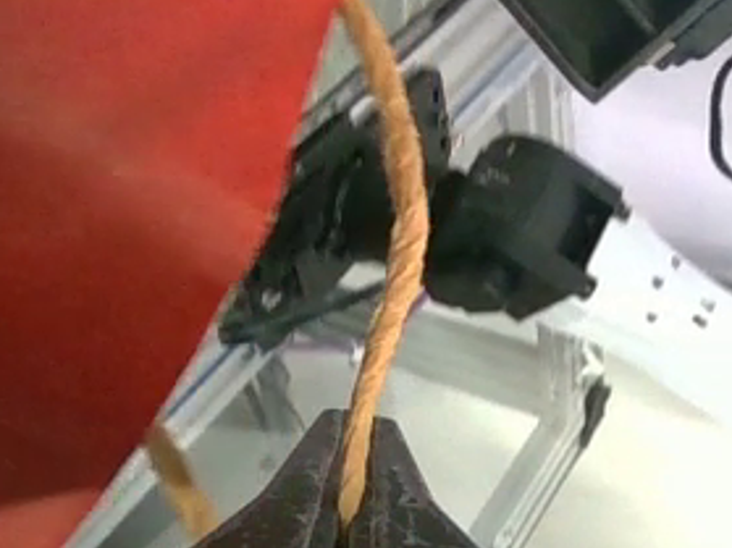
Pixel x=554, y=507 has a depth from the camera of 1.03 m.
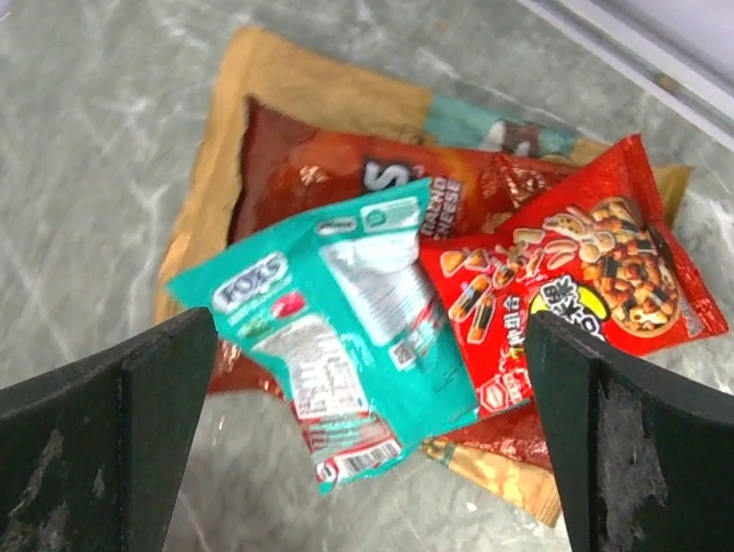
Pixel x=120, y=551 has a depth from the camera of 0.10 m.
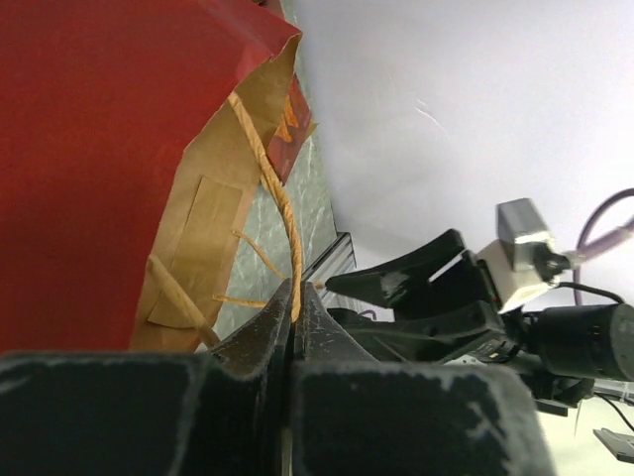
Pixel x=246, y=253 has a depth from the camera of 0.59 m.
